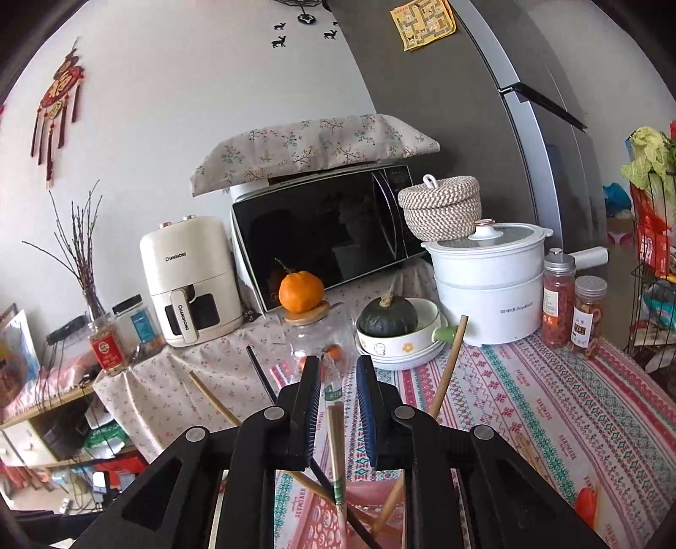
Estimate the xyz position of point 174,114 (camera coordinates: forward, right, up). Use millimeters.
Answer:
(595, -572, 633)

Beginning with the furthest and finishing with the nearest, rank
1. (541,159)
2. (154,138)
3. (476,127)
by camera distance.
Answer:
(154,138)
(476,127)
(541,159)

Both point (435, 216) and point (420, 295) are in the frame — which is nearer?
point (435, 216)

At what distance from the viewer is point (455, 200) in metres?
0.382

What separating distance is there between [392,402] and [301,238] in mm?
487

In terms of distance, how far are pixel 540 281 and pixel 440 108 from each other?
57.7 centimetres

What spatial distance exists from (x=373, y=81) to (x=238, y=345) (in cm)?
102.4

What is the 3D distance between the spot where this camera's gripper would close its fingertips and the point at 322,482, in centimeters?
9.7

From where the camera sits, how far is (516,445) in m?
0.207

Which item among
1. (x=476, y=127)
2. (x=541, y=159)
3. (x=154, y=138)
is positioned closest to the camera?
(x=541, y=159)

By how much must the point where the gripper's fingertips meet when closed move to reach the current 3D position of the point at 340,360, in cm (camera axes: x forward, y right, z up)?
(36.4, 0.0, -8.5)

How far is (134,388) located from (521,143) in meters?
1.091

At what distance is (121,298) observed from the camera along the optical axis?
24.91 inches

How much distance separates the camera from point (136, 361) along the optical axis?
1.578 ft

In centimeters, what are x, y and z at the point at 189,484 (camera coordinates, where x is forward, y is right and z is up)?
(4.4, -3.7, -4.7)

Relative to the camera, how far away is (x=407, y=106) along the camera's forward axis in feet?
2.207

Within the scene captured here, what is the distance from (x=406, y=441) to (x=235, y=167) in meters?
0.501

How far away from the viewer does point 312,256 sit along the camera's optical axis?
0.552 meters

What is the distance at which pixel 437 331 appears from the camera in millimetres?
387

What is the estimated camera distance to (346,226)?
57.1cm

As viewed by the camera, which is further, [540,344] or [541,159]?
[541,159]

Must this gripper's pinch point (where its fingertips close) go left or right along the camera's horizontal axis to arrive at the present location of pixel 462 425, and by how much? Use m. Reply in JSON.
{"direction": "right", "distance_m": 0.150}

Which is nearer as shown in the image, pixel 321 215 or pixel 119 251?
pixel 321 215

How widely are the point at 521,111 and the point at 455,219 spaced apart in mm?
360

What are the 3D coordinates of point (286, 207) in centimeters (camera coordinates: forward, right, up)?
(50.5, -10.9, 18.3)

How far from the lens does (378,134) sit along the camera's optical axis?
0.524 metres

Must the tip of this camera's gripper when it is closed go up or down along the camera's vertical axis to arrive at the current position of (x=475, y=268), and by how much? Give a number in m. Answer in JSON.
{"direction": "up", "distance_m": 0.079}
